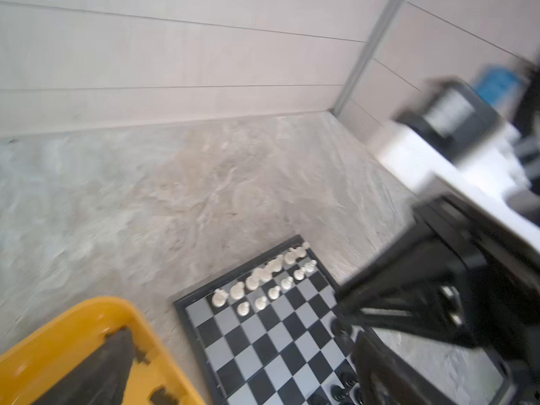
### If the yellow tray seen at x=31, y=367 gets towed away from the middle of the image, which side goes last, right or left?
Right

### Turning the photo upside down by spinning it 180 degrees, on which side would the yellow tray seen at x=31, y=367 appear, right or left?
Right

### Which gripper side, right or left, should face the black pawn seen at x=337, y=391 for a sideways push, as the camera sees it?
Right

